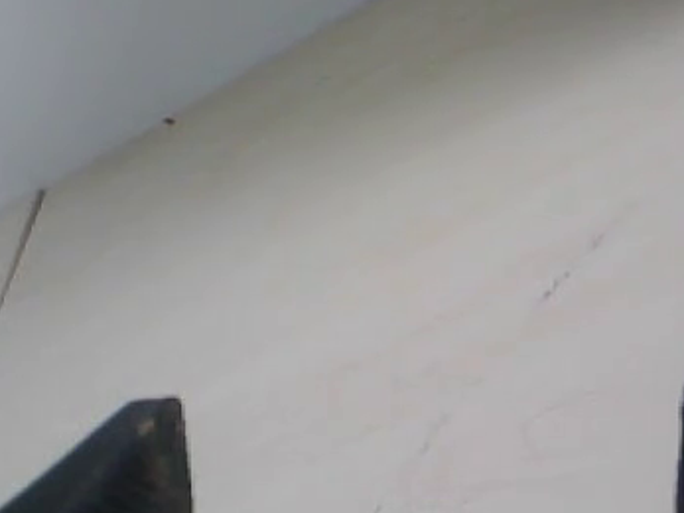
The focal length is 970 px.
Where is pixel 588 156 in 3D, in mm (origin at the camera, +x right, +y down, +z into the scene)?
(107, -43, 413)

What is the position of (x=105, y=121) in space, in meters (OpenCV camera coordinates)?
(-0.171, -0.098, 0.717)

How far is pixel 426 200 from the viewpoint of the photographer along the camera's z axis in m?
0.462

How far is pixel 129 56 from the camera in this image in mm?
682

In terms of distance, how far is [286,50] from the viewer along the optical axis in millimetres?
686

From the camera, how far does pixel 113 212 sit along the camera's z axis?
65.8 cm

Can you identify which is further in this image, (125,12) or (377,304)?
(125,12)

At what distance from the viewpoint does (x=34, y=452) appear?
1.658ft

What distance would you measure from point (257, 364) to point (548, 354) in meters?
0.151

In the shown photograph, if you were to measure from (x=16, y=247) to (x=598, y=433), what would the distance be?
1.668ft

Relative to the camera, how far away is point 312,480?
1.237ft

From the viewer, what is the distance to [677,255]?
0.346 meters

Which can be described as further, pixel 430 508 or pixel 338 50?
pixel 338 50

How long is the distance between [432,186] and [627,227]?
0.120 meters

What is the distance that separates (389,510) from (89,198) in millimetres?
426

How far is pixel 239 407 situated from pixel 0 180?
15.53 inches

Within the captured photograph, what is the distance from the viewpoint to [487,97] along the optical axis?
1.620ft

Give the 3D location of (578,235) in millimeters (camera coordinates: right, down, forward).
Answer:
(95, -8, 383)

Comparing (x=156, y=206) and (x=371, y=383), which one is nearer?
(x=371, y=383)

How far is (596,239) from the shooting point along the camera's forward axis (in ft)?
1.232

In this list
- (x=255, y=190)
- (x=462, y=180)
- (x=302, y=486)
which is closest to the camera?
(x=302, y=486)

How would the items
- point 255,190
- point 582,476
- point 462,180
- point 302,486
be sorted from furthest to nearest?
point 255,190 → point 462,180 → point 302,486 → point 582,476

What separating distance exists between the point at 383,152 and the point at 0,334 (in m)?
0.275
